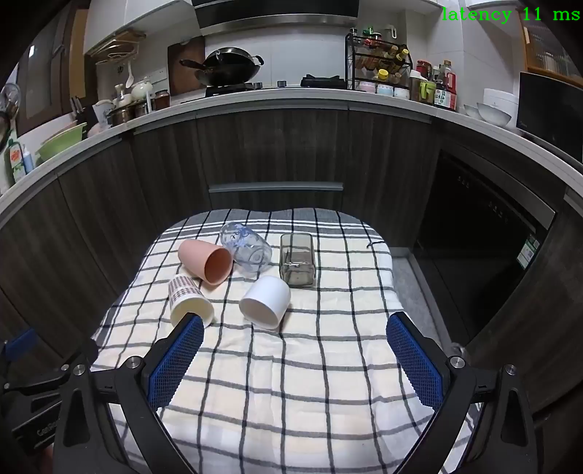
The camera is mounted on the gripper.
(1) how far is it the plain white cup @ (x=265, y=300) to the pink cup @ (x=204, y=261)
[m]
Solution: Around 0.142 metres
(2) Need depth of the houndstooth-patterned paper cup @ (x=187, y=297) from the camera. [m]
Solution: Around 0.297 metres
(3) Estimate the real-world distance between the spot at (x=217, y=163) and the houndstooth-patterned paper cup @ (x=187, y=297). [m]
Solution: Around 0.716 metres
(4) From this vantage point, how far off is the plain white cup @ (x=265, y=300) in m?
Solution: Around 0.304 metres
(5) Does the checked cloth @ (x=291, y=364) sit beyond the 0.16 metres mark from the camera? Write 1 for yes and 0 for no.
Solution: 1
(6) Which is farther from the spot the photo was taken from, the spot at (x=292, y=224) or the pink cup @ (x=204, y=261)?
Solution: The spot at (x=292, y=224)
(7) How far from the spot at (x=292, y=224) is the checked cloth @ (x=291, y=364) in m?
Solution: Around 0.352 metres
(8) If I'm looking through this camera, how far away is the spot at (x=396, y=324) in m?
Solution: Around 0.096 metres
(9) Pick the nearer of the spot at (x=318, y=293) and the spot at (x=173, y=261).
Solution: The spot at (x=318, y=293)
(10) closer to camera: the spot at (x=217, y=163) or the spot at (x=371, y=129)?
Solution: The spot at (x=371, y=129)
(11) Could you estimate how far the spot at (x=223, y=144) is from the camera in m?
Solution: Around 0.791 metres
